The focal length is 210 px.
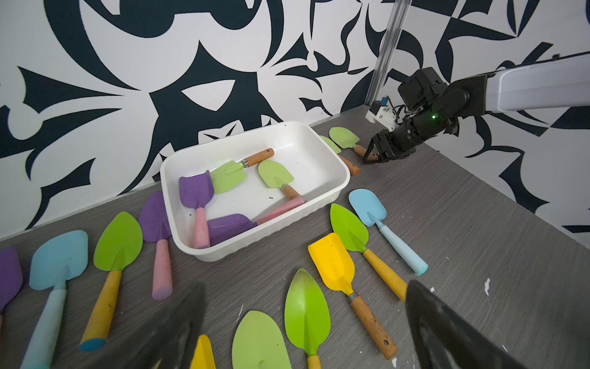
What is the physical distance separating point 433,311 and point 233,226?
376mm

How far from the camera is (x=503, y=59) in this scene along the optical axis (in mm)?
509

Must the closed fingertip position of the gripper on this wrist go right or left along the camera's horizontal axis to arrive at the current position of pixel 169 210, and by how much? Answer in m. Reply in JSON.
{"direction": "left", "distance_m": 0.227}

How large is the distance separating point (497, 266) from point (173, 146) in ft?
2.447

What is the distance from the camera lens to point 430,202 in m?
0.513

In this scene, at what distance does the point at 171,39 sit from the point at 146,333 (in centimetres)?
46.5

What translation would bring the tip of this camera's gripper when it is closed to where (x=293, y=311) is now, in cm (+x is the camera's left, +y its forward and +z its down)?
(1.3, 23.2, 15.0)

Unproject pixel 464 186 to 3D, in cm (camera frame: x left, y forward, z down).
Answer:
(-44.4, 56.1, 2.3)

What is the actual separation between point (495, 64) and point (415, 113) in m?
0.309

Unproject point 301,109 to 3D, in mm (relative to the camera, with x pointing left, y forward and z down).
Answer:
(-1, 678, -208)

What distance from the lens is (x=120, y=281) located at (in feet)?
1.111

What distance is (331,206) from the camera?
463mm

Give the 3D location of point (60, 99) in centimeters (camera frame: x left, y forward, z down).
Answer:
(39.4, 33.6, -12.0)

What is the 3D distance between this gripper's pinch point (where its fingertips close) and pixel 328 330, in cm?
28.2

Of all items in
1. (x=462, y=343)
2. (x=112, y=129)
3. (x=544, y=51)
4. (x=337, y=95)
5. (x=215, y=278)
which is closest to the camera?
(x=462, y=343)

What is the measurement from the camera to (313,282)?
0.354 meters

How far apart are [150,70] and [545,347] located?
0.813 metres

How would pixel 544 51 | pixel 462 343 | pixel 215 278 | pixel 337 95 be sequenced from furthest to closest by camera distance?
pixel 337 95 → pixel 544 51 → pixel 215 278 → pixel 462 343

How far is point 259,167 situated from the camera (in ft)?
1.678

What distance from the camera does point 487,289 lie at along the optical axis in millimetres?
385

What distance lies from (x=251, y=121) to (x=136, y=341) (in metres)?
0.568

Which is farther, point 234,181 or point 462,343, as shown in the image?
point 234,181

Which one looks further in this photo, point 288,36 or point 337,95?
point 337,95

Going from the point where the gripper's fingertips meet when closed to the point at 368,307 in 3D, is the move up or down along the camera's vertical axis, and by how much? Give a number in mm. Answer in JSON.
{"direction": "down", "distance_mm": 144}

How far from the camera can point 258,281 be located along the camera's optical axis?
358 millimetres

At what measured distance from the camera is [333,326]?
0.325 meters
